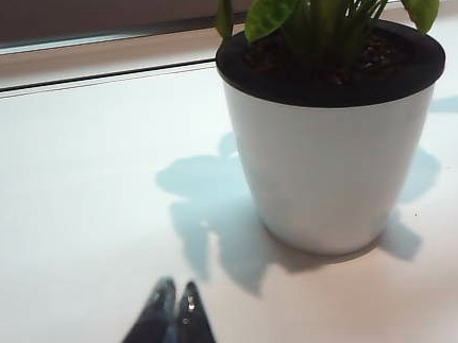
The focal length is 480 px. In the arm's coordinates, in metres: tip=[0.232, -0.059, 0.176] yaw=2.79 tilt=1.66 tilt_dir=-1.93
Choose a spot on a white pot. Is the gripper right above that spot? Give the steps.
White pot: pixel (329, 158)
Spot straight below the gripper: below the image
Gap right in the image ≈ 0.056 m
Gap up in the image ≈ 0.154 m
Image right, in the arm's axes = (cos(yaw), sin(yaw)) = (cos(2.79), sin(2.79)) = (-0.939, 0.344)
Image up, in the arm's axes = (-sin(yaw), cos(yaw)) = (-0.344, -0.939)
Move = gap right × image right + gap up × image up = 0.056 × (-0.939, 0.344) + 0.154 × (-0.344, -0.939) = (-0.106, -0.125) m
Target = tip + move = (0.232, -0.059) + (-0.106, -0.125) = (0.126, -0.184) m
Length of the move = √((-0.106)² + (-0.125)²) = 0.164 m
Lined up (within 0.02 m)? 0.164 ≥ 0.02, so no
